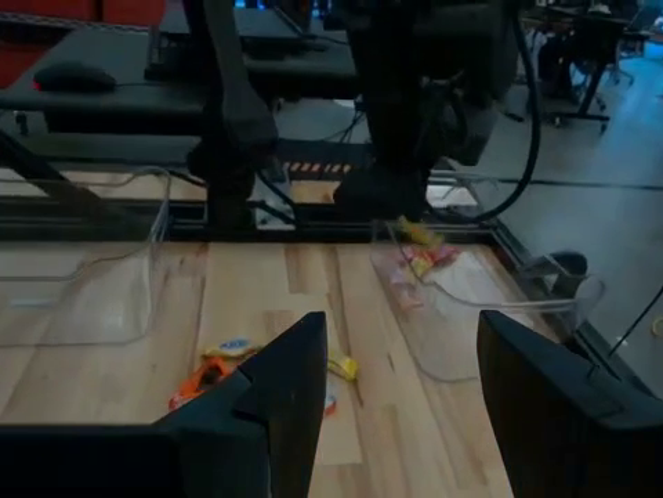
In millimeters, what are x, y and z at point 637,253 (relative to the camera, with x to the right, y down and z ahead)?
(1719, 27, 2437)

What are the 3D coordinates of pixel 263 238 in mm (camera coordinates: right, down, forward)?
(-87, -13, 584)

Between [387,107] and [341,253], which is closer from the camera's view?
[387,107]

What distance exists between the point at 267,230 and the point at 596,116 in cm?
502.8

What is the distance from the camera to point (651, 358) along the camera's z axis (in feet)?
5.680

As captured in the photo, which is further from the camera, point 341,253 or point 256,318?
point 341,253

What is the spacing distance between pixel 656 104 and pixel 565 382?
5.860m

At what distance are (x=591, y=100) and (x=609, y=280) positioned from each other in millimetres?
2967

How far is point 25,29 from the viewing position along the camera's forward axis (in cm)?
215.1

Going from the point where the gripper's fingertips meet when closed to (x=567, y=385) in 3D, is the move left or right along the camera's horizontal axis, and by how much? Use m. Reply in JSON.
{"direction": "right", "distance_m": 0.021}

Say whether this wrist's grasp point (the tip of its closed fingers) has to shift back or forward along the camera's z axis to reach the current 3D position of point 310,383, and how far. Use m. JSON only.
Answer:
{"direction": "back", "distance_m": 0.024}

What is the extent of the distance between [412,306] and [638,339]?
1809 millimetres

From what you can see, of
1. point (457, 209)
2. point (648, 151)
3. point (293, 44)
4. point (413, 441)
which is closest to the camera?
point (413, 441)

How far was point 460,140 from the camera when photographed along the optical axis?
0.371m

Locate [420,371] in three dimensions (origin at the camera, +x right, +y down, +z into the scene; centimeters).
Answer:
(8.7, 11.9, 43.4)

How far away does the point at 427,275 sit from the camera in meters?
0.563

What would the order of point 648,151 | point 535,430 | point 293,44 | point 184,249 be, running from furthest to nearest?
point 648,151 > point 293,44 > point 184,249 > point 535,430

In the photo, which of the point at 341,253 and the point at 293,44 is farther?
the point at 293,44

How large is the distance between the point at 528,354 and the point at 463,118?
0.316m

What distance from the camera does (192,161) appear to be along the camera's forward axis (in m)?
0.532

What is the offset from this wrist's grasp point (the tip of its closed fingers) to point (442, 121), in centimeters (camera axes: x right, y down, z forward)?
(7.8, -12.5, 26.1)

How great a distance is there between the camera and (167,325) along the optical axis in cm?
44.9

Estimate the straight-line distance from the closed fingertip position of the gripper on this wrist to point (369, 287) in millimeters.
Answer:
427

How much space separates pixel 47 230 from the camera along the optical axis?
0.533 metres

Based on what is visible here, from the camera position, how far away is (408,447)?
36.4cm

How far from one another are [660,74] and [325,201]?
547.4 centimetres

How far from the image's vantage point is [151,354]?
0.416 m
